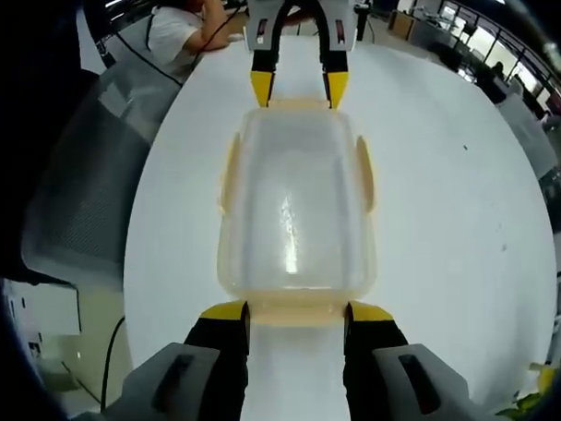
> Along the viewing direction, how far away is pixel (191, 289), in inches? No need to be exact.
Roughly 7 in from the viewpoint.
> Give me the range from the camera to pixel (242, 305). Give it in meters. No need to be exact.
I'd estimate 0.10 m.
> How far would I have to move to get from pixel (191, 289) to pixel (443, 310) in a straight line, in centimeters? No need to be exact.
Estimated: 30 cm.
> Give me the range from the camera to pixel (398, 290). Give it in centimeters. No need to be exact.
About 17 cm.
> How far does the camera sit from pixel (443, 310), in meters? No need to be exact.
It's 0.15 m away.
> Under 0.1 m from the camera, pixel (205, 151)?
no
